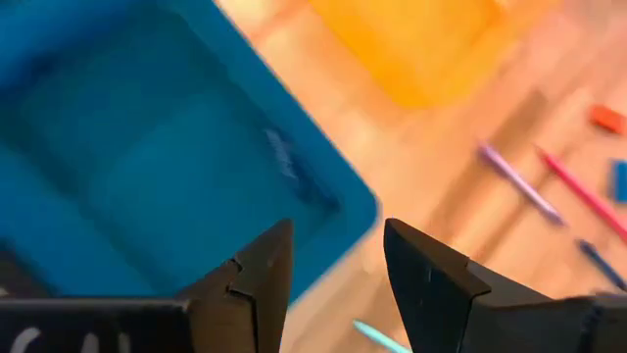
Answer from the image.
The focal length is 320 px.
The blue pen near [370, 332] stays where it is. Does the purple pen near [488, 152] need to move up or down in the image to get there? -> down
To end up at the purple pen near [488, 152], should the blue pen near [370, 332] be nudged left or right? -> right
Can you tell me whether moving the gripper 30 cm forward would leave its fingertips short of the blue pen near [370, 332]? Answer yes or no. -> No.
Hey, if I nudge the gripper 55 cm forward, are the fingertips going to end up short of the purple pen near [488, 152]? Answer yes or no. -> No.
